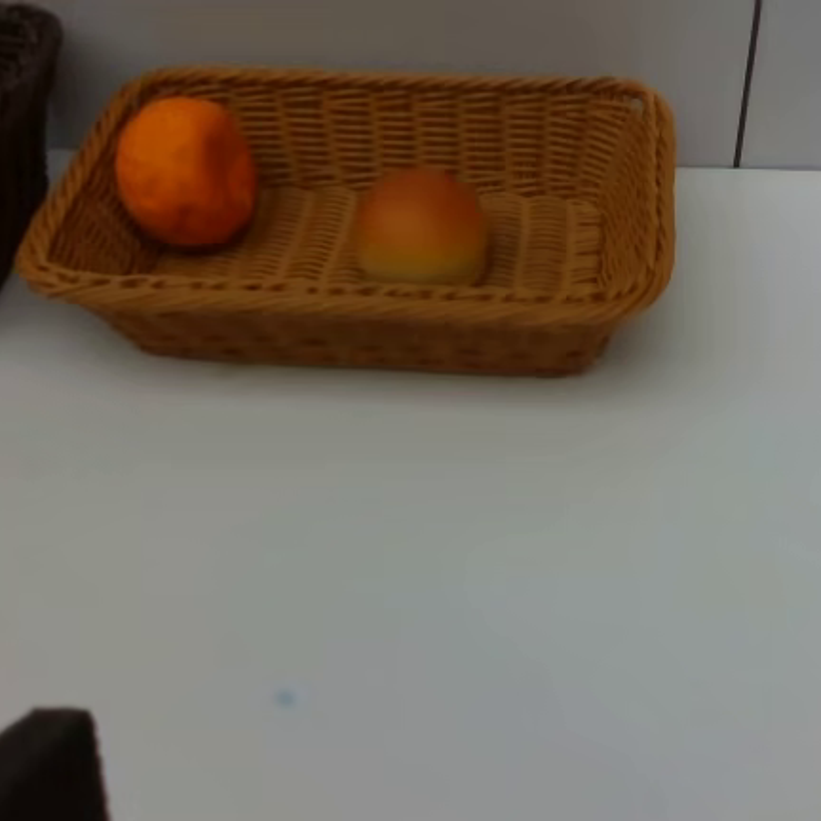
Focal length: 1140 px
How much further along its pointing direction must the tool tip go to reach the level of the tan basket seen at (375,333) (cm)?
39.7 cm
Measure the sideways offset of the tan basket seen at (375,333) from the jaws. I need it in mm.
60 mm to the left
